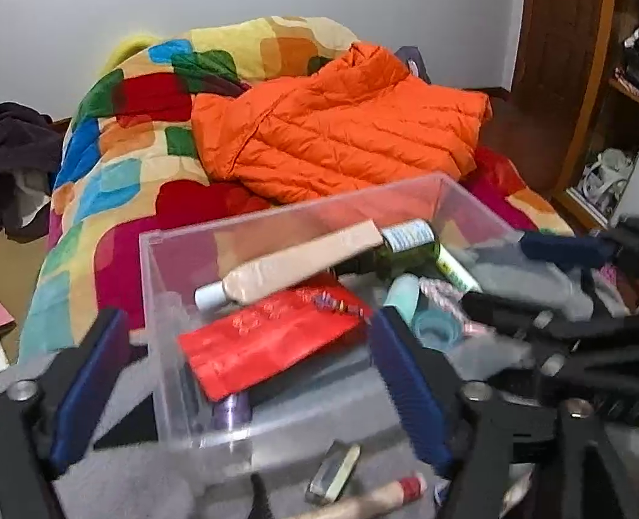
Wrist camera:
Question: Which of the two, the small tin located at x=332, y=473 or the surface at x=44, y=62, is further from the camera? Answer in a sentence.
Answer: Of the small tin located at x=332, y=473 and the surface at x=44, y=62, the one farther from the camera is the surface at x=44, y=62.

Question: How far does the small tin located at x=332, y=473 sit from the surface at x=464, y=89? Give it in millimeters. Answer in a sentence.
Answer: The straight-line distance between the surface at x=464, y=89 and the small tin located at x=332, y=473 is 2423 millimeters.

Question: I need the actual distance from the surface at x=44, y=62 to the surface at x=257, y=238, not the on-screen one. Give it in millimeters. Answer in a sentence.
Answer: From the surface at x=44, y=62 to the surface at x=257, y=238 it is 1590 millimeters.

